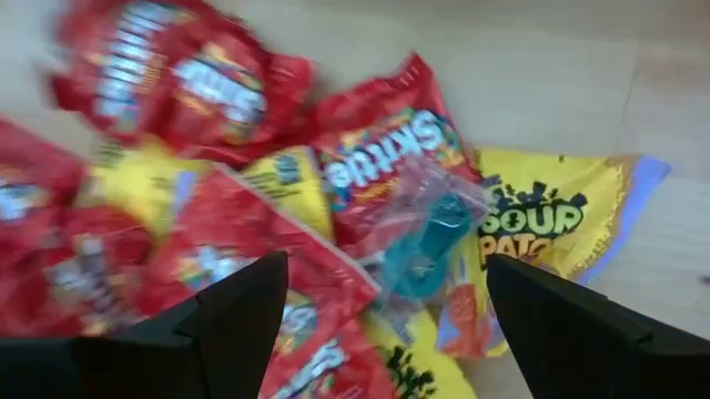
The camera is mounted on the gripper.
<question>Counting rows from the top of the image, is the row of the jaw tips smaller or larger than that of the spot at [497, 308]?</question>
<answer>smaller</answer>
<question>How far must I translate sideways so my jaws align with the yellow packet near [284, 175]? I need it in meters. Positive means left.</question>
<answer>0.040</answer>
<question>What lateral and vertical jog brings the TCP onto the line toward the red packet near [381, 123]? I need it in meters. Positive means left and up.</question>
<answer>[0.001, 0.035]</answer>
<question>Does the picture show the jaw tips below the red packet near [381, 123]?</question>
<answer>yes</answer>
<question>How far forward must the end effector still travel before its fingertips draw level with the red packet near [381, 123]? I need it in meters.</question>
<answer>0.050</answer>
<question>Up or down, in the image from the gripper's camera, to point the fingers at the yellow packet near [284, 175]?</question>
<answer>up</answer>
